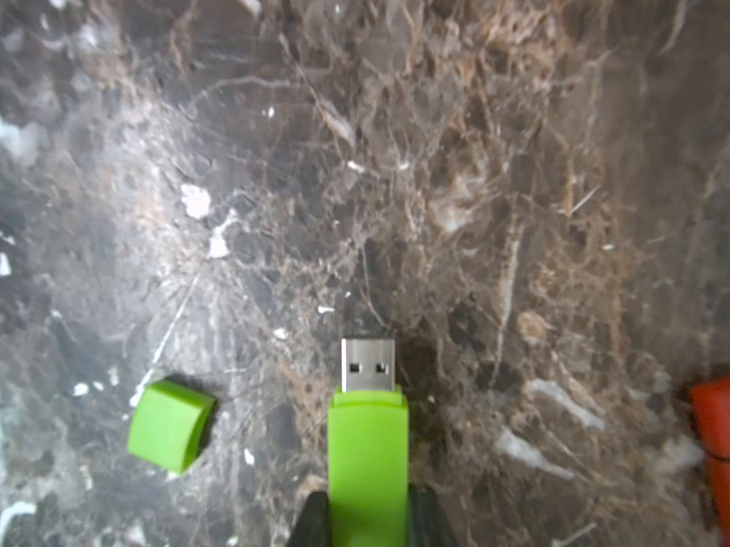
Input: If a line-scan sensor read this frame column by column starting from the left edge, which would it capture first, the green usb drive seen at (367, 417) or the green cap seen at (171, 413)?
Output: the green cap
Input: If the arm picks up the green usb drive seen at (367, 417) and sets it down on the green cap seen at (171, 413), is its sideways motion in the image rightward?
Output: no
